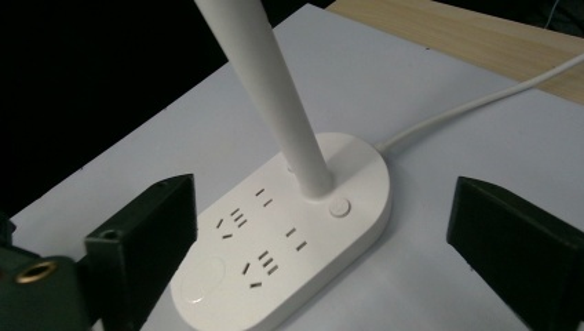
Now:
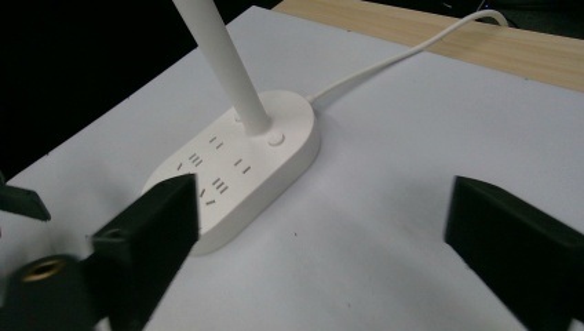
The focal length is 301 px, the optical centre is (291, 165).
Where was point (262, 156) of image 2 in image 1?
[321, 229]
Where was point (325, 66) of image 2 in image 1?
[397, 96]
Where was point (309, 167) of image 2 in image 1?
[376, 240]
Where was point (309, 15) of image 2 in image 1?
[373, 20]
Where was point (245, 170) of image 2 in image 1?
[300, 246]
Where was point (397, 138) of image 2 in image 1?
hidden
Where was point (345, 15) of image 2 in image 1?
[419, 23]
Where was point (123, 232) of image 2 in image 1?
on the gripper
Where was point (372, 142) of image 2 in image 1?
hidden
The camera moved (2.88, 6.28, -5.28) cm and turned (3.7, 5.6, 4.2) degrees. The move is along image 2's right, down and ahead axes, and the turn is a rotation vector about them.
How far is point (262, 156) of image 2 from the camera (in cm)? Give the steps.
Match in image 1: (321, 229)
Lens distortion: small
With the camera's turn undone = (321, 229) rotated by (-3.7, -5.6, -4.2) degrees = (297, 248)
Disparity in y = 248 - 156 = 92 px
Pixels from centre = 248 - 165 = 83 px
Depth = (focal length · move down - pixels from centre · move ahead) / disparity = (301 · 6.28 - 83 · (-5.28)) / 92 = (1890.28 - (-438.24)) / 92 = 2328.52 / 92 = 25.3 cm
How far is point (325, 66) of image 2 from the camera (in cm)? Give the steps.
Match in image 1: (397, 96)
Lens distortion: small
With the camera's turn undone = (397, 96) rotated by (-3.7, -5.6, -4.2) degrees = (359, 112)
Disparity in y = 112 - 66 = 46 px
Pixels from centre = 112 - 165 = -53 px
Depth = (focal length · move down - pixels from centre · move ahead) / disparity = (301 · 6.28 - (-53) · (-5.28)) / 46 = (1890.28 - 279.84) / 46 = 1610.44 / 46 = 35.0 cm
